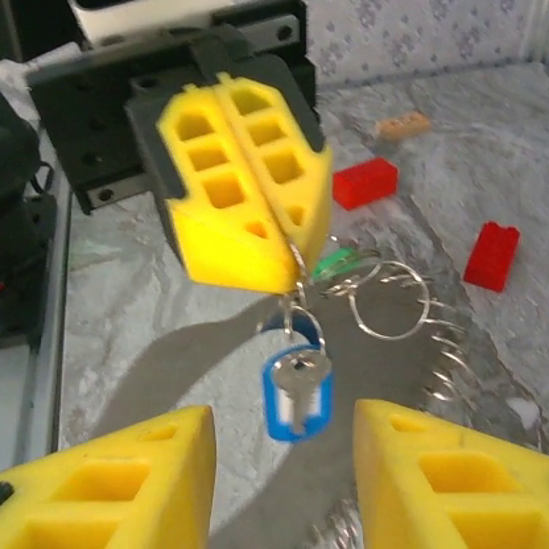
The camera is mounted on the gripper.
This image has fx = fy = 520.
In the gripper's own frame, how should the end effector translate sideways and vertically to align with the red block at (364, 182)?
To center the red block at (364, 182) on the tool axis, the gripper moves 0.082 m to the right and 0.097 m down.
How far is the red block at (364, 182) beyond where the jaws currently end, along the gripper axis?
Around 0.403 m forward.
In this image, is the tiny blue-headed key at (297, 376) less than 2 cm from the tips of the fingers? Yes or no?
No
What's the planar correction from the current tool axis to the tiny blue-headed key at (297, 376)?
Go 0.004 m to the right and 0.025 m down.
